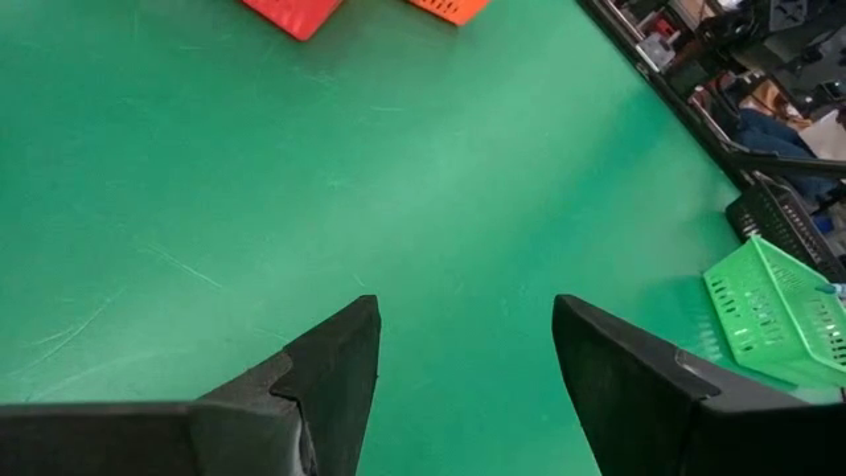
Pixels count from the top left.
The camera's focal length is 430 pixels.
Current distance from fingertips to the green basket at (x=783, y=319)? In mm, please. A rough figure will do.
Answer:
353 mm
